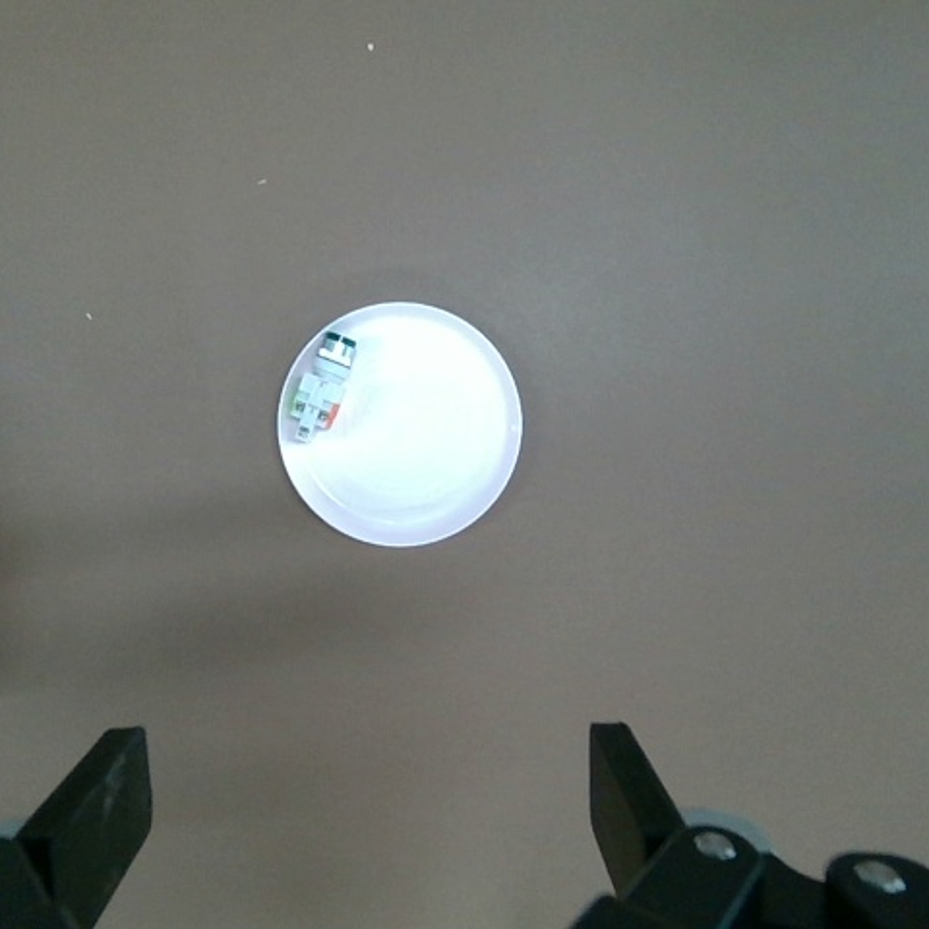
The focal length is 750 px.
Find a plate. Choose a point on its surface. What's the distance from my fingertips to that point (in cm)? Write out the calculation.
Where the fingertips would meet: pixel (369, 740), depth ~ 16.4 cm
Plate: pixel (417, 455), depth ~ 58.4 cm
Ahead = object depth - fingertip depth = 58.4 - 16.4 = 42.0 cm
Right of the fingertips ~ 0.9 cm
Down from the fingertips ~ -6.9 cm
Total distance = sqrt(ahead**2 + right**2 + down**2) = sqrt(42.0**2 + 0.9**2 + (-6.9)**2) = 42.6 cm
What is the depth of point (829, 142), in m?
0.57
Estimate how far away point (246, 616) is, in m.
0.59
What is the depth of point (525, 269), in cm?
57.4
